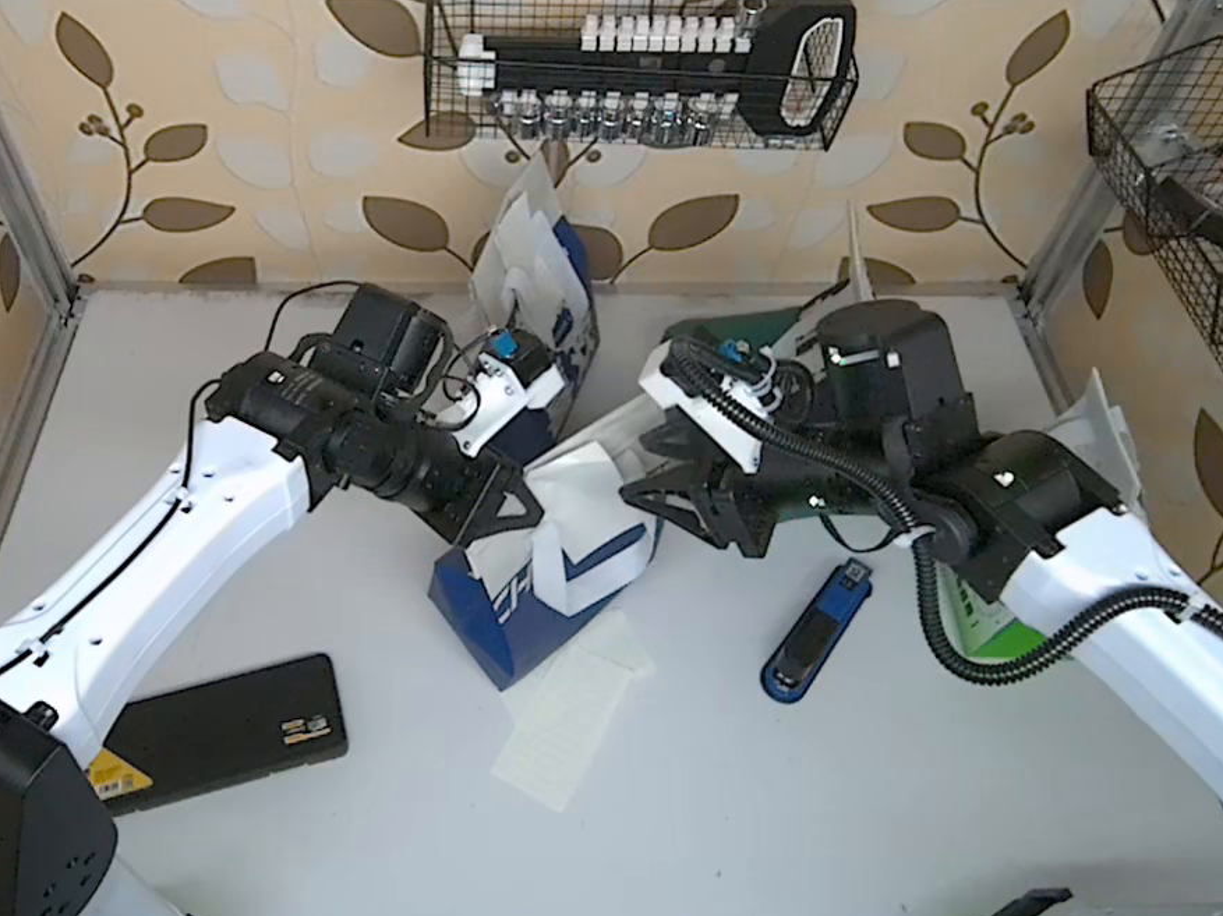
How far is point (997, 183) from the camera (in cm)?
113.8
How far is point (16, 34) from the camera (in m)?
1.012
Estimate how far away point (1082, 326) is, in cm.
120.8
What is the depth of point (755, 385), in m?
0.613
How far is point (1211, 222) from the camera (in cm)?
74.5
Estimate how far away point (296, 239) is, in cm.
120.5
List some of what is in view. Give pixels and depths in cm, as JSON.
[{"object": "blue stapler", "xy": [805, 650], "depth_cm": 93.9}, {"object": "large blue white tote bag", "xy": [532, 253], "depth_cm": 100.8}, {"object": "black socket tool set", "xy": [773, 63], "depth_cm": 85.3}]
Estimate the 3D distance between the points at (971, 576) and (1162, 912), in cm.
22.5
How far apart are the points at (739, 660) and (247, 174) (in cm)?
72.1
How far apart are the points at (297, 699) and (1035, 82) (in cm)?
94.1
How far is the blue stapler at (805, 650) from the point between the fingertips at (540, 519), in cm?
33.8
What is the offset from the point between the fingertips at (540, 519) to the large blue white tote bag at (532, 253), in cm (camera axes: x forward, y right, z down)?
24.3, 0.5, -23.2
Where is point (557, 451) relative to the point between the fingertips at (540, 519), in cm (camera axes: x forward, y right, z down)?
-1.6, 1.1, -5.2
